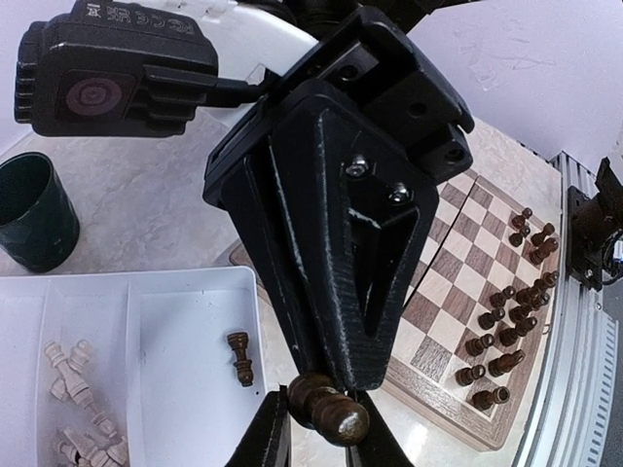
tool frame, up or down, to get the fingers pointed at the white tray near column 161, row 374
down
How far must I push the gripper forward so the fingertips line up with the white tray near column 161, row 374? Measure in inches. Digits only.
4.2
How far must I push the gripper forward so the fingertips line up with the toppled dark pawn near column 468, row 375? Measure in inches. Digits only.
4.1
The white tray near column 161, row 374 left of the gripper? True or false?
true
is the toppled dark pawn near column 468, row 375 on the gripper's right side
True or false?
true
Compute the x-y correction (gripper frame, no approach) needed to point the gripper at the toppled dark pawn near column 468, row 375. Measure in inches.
4.9 right, 4.7 down
